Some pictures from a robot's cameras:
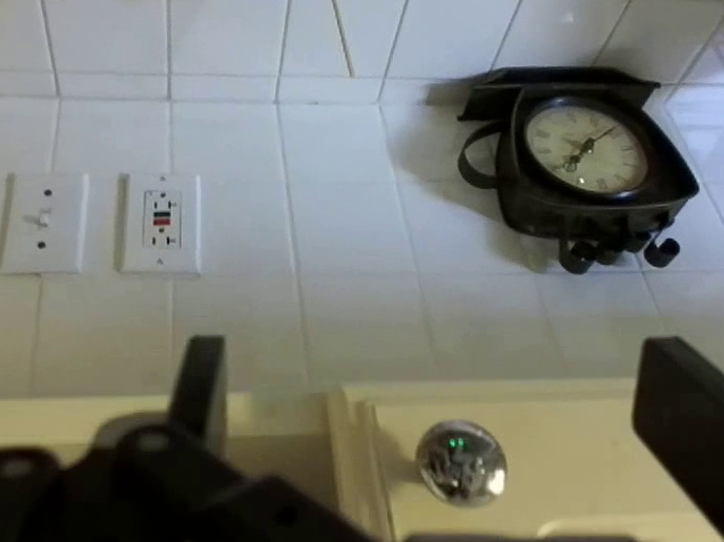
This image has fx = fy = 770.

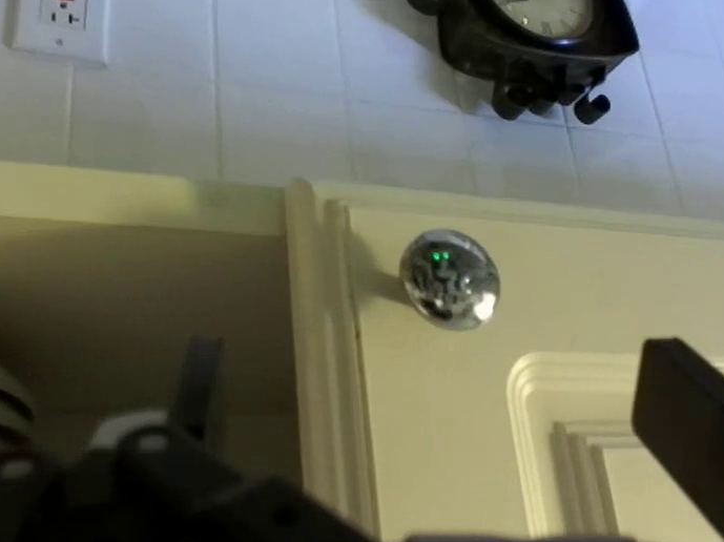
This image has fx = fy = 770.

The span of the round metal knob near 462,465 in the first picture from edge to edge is 3.0 cm.
